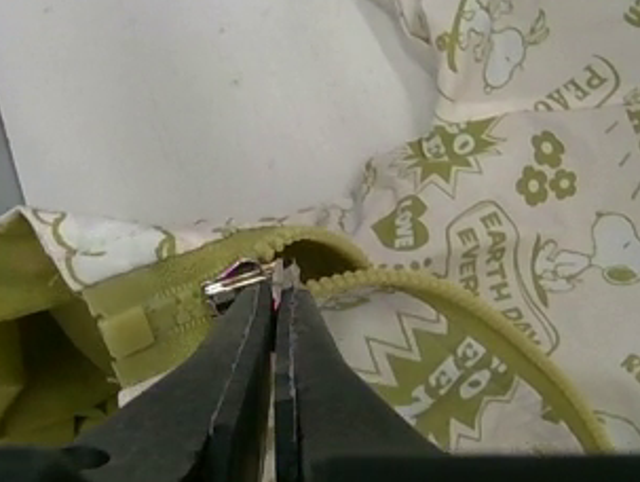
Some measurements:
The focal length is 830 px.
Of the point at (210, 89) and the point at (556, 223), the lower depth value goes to the point at (556, 223).
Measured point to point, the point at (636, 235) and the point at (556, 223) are 3.3cm apart.
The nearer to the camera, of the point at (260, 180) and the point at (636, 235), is the point at (636, 235).
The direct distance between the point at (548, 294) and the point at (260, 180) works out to 15.3cm.
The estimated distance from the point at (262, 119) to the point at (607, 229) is 17.8cm.
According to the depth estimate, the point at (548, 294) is 34.5cm from the camera.
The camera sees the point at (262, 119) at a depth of 42.7cm.
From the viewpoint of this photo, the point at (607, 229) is 35.7cm away.
